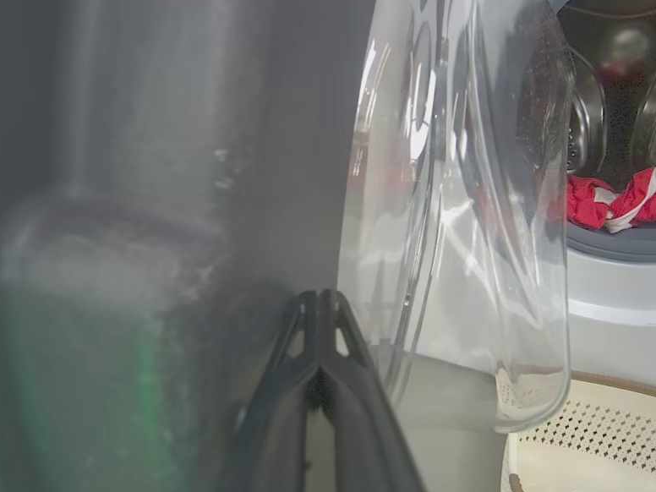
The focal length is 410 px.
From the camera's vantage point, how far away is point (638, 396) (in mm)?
521

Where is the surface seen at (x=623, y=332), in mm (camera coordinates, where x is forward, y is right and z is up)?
(499, 367, -108)

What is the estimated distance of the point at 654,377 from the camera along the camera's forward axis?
51.0 cm

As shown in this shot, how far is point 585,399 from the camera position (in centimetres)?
54.9

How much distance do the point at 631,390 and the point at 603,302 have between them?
0.130m

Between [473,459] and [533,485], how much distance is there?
9.9cm

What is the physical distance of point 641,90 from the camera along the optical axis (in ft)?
2.198

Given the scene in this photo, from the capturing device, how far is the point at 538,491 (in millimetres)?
548

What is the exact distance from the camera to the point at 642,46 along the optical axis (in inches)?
25.37

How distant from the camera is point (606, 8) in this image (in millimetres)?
641

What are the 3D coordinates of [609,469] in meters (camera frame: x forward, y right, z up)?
(0.566, 0.407, -0.322)

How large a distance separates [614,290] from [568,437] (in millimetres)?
242

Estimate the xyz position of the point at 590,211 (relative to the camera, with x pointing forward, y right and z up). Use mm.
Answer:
(481, 308, 40)

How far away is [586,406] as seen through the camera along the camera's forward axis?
0.554m

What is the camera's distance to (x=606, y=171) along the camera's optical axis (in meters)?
0.752
